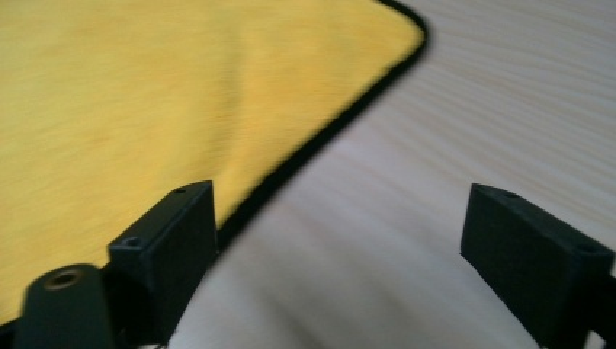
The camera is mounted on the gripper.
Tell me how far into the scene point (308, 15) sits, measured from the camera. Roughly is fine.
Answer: 23 centimeters
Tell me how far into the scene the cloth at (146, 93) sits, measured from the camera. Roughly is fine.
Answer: 19 centimeters
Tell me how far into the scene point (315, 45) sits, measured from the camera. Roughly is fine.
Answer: 21 centimeters
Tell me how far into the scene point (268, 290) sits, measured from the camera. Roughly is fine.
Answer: 13 centimeters
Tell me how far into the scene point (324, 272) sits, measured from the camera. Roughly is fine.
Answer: 13 centimeters
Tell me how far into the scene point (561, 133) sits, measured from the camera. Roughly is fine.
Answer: 17 centimeters
